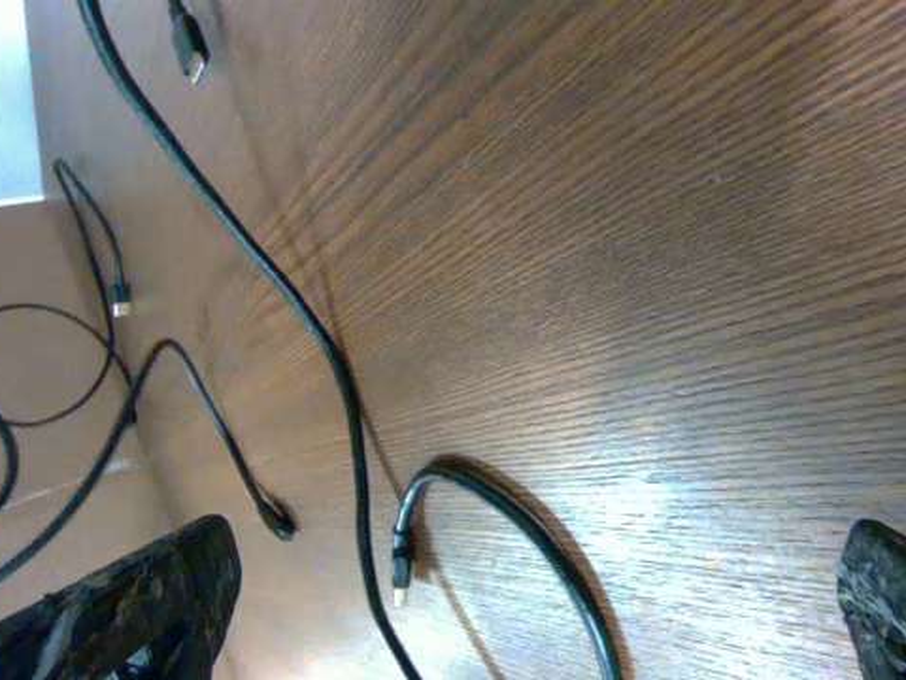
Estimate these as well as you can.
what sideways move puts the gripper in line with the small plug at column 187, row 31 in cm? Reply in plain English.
Just about 15.6 cm to the left.
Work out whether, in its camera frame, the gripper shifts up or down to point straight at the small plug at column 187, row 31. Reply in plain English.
Go up to aim at the small plug at column 187, row 31.
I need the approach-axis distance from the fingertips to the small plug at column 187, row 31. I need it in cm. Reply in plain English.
Approx. 22.4 cm.
